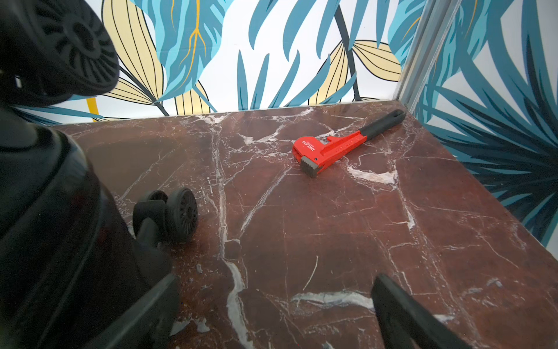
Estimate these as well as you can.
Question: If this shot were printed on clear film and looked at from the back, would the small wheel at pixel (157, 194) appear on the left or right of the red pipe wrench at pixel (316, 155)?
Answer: right

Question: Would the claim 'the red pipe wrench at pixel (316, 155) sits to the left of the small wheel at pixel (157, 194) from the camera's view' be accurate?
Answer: no

